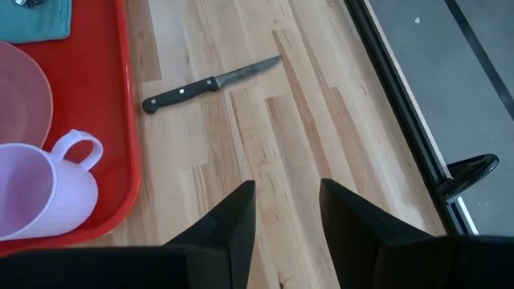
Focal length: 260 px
Prompt: If you were moving the mug instead, would you move it right or left, as the camera sees it, to put it dead centre?
Response: right

Prompt: Which edge of the photo, left or right, is the mug farther from?
Response: right

